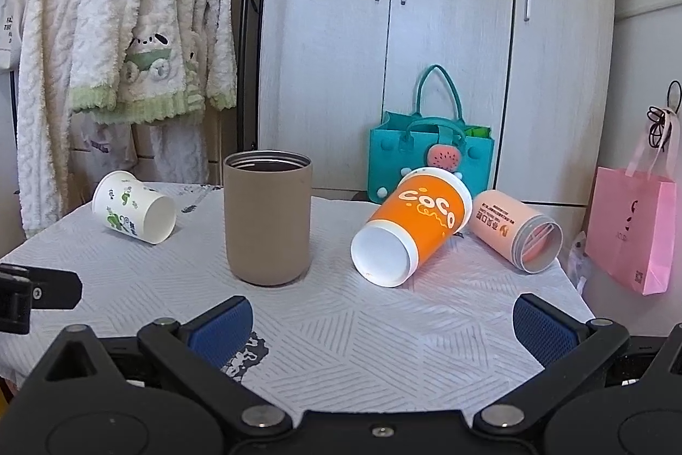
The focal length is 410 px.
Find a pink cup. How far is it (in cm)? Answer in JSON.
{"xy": [517, 229], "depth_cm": 38.5}
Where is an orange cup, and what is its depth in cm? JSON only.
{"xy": [413, 225], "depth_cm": 34.6}
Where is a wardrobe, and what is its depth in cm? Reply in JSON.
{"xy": [431, 18], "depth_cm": 100.8}
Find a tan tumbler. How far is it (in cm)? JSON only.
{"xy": [268, 217], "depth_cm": 30.5}
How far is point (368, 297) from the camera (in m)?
0.33
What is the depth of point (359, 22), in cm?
101.0
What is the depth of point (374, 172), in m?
0.97
